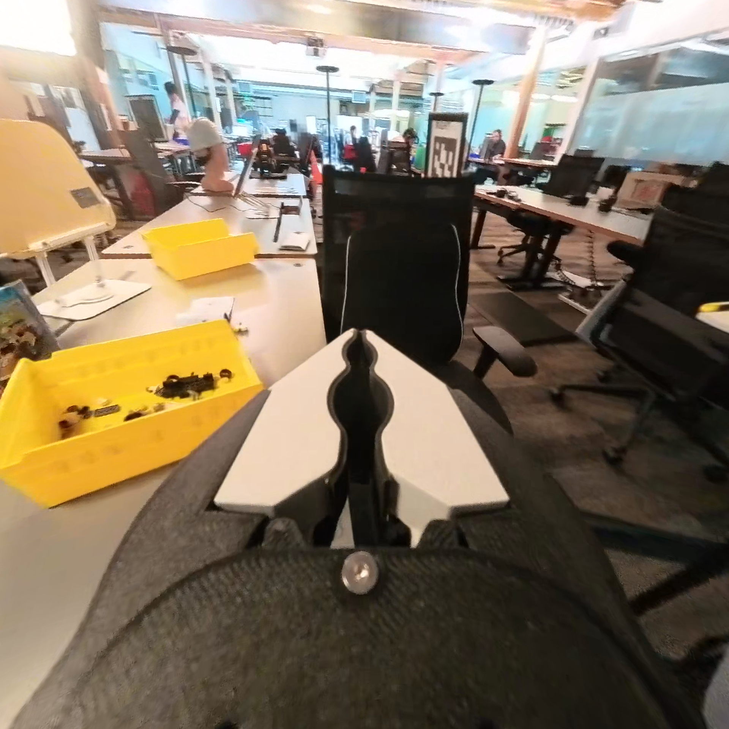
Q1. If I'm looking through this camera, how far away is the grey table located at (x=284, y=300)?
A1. 86.4 cm

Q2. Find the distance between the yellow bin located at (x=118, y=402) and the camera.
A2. 50.2 cm

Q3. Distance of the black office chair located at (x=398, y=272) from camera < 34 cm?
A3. no

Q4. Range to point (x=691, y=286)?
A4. 103.5 cm

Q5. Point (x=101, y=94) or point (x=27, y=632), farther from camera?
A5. point (x=101, y=94)

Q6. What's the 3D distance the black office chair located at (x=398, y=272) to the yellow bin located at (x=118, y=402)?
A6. 67.0 cm

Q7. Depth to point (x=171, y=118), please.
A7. 443.4 cm

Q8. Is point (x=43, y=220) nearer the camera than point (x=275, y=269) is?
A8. yes

